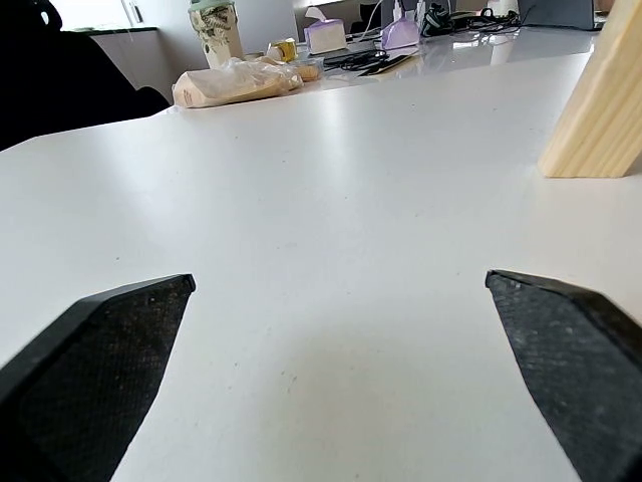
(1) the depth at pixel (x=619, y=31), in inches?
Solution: Pixel (x=619, y=31) sits 5.6 inches from the camera.
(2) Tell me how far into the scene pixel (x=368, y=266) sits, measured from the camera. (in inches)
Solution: Seen from the camera, pixel (x=368, y=266) lies at a depth of 5.9 inches.
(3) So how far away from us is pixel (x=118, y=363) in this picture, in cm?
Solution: Pixel (x=118, y=363) sits 6.7 centimeters from the camera.
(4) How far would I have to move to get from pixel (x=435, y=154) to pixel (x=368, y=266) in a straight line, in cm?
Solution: Straight-line distance, pixel (x=435, y=154) to pixel (x=368, y=266): 14.2 centimeters.
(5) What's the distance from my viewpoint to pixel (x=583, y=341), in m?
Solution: Relative to the camera, pixel (x=583, y=341) sits at a depth of 0.061 meters.
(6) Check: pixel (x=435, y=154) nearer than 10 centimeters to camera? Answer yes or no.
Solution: No.
